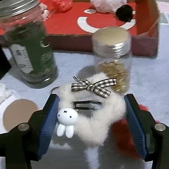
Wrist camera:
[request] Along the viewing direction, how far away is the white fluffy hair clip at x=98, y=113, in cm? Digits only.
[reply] 10.9
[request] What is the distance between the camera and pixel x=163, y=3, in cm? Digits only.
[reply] 36.5
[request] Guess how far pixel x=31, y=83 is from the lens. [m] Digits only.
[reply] 0.209
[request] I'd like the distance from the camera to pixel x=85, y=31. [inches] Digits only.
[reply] 11.6
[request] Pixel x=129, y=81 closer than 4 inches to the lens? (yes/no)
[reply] no
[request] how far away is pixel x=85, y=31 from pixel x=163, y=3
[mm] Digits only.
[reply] 284
